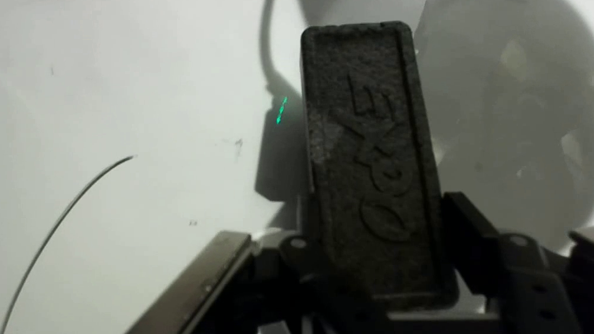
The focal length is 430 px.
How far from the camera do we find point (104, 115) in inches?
9.56

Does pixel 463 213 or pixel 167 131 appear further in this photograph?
pixel 167 131

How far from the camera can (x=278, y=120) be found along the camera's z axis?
0.770 ft

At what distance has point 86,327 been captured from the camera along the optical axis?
0.190 meters

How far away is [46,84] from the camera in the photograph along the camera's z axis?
255mm

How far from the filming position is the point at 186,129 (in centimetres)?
23.5

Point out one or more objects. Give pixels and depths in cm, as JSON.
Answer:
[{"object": "duster", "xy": [364, 134], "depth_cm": 16.5}, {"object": "green glint", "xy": [282, 110], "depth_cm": 23.7}]

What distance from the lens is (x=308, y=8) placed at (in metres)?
0.266

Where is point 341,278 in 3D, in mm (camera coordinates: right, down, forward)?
(10, 26, 98)

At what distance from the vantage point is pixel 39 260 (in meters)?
0.206

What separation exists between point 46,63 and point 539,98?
28.4cm

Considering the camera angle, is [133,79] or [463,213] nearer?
[463,213]

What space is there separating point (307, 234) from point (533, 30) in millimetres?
210

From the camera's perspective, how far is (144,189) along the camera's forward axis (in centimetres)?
22.1

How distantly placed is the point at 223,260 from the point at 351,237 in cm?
5.5

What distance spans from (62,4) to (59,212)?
143 mm

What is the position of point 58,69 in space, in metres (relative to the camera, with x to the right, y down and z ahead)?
(-0.139, -0.057, 0.259)

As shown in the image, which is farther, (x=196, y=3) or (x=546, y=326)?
(x=196, y=3)
